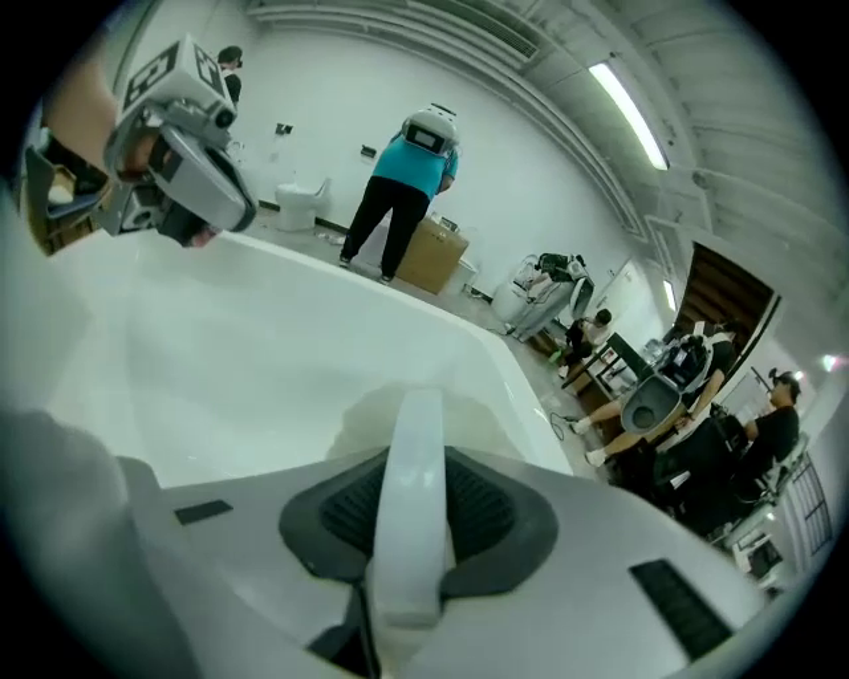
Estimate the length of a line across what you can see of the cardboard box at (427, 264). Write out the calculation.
True span ≈ 61.9 cm
Endpoints: (417, 286), (446, 228)
Span in the image = √((446 − 417)² + (286 − 228)²) = 65 px
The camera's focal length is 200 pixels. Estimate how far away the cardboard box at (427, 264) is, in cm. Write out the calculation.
Depth = focal length × true span ÷ span in the image = 200 × 61.9 ÷ 65 = 190.5 cm
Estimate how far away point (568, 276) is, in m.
1.745
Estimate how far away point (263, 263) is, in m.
0.217
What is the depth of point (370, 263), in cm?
179.5
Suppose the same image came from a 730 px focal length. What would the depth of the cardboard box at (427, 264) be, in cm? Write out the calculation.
Depth = focal length × true span ÷ span in the image = 730 × 61.9 ÷ 65 = 695.2 cm
